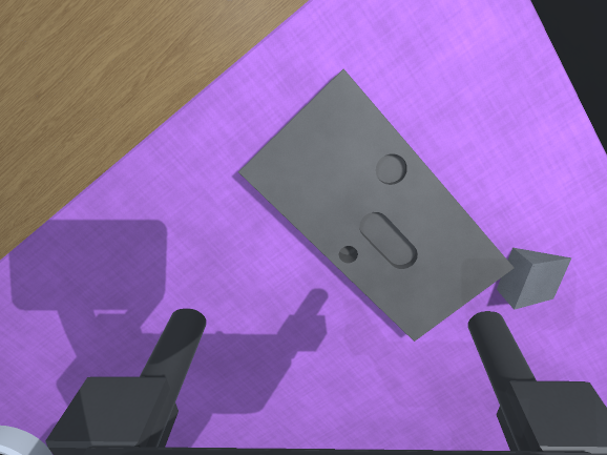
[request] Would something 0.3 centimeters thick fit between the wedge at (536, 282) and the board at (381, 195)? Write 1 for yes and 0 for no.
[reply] 1
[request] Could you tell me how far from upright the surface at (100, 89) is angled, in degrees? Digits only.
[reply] 90
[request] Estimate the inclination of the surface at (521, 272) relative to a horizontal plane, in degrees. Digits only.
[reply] 90
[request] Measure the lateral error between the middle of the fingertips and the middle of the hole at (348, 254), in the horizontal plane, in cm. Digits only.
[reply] 3.9
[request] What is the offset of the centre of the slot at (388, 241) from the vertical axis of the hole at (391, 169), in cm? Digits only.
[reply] 5.5
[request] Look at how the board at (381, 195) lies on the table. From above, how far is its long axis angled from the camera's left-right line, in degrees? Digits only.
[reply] 46
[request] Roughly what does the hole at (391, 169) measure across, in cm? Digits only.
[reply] 2.2
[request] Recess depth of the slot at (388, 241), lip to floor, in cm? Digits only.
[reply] 0.7
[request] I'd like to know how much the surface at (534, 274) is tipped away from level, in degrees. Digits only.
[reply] 28
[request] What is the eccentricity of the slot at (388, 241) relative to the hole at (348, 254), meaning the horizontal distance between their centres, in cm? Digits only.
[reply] 3.2
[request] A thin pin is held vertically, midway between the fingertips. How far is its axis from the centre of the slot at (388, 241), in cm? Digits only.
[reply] 5.1
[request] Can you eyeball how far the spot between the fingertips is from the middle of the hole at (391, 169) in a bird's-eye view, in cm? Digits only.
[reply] 5.1
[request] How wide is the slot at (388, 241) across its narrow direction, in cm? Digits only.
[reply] 2.3
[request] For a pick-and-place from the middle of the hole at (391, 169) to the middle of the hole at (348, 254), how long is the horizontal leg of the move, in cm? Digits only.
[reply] 7.2
